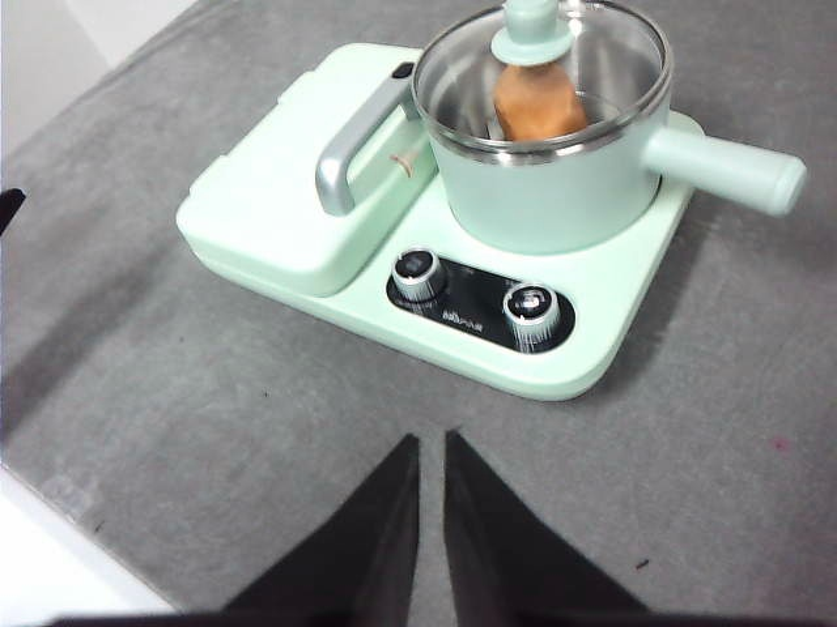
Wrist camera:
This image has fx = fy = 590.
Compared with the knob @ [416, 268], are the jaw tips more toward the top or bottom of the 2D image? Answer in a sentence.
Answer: The jaw tips are nearer the bottom of the 2D image than the knob @ [416, 268].
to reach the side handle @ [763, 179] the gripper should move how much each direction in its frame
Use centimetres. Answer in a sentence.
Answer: Move the gripper 17.8 centimetres to the right, 2.3 centimetres up and 21.6 centimetres forward.
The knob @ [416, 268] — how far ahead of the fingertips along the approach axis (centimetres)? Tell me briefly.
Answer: 26.7 centimetres.
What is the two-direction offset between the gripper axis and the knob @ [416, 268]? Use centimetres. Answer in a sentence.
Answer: In the end effector's frame, pointing the fingers straight at the knob @ [416, 268] calls for a shift of 0.9 centimetres to the left and 4.2 centimetres down.
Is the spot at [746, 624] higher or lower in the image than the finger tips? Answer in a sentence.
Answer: In the image, the spot at [746, 624] appears lower than the finger tips.
